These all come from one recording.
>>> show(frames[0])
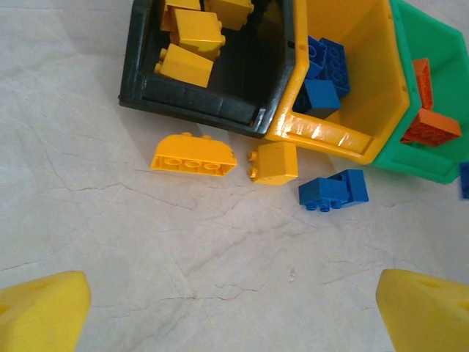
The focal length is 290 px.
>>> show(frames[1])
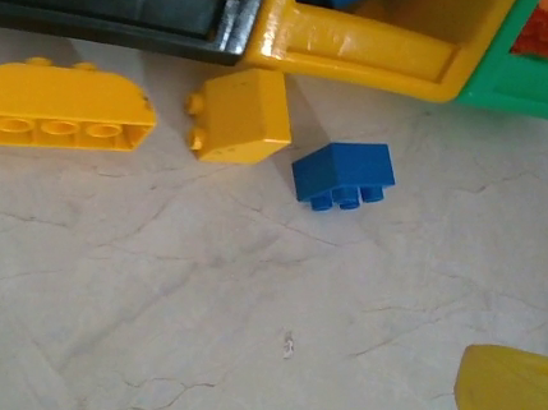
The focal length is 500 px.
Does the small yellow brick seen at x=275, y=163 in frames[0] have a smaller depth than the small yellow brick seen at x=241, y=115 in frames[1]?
No
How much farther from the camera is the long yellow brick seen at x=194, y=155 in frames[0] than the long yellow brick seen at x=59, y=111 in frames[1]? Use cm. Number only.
4.8
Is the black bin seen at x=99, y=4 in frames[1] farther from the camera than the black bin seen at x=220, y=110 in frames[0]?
No
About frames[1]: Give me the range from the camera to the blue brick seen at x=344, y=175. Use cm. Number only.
20.9
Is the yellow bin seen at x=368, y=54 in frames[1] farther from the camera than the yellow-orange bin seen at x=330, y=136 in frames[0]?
No
